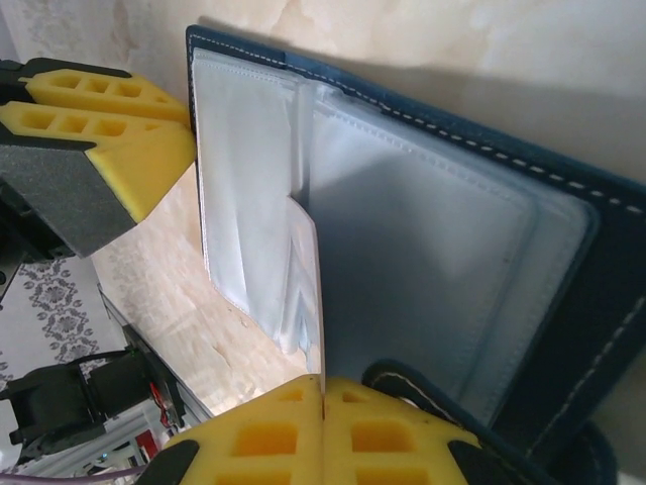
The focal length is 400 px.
the sleeves seen at (454, 254) camera depth (centimetres) ... 7.8
distance camera to the point at (450, 77) (centimetres) ... 7.7
the point at (502, 87) depth from viewpoint (centimetres) ... 7.0
the point at (429, 163) camera distance (centimetres) ... 7.7
the point at (421, 256) depth from viewpoint (centimetres) ... 8.5
more remote of the point at (638, 191) and the point at (321, 123) ... point at (321, 123)
the point at (590, 397) depth (from camera) (centimetres) ... 6.9
